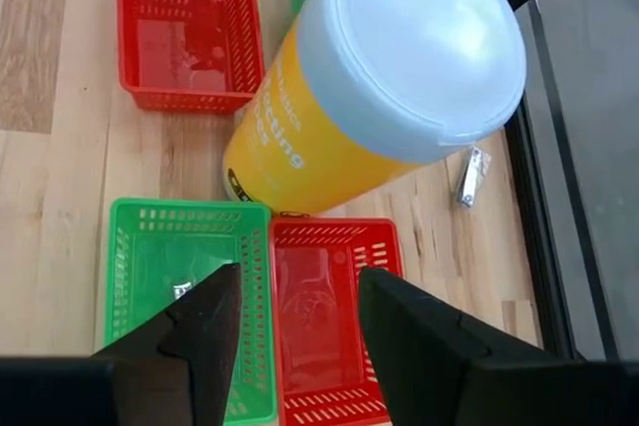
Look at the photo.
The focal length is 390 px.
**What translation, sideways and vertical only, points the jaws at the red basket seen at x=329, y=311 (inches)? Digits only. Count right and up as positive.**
[1.9, -6.0]

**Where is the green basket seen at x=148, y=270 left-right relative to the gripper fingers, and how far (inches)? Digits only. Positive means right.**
-4.0

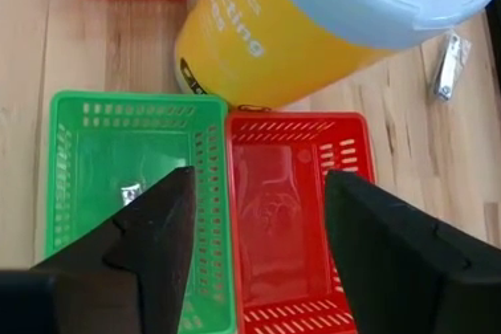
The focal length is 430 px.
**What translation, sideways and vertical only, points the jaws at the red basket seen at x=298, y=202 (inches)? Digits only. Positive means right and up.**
[2.2, -5.6]

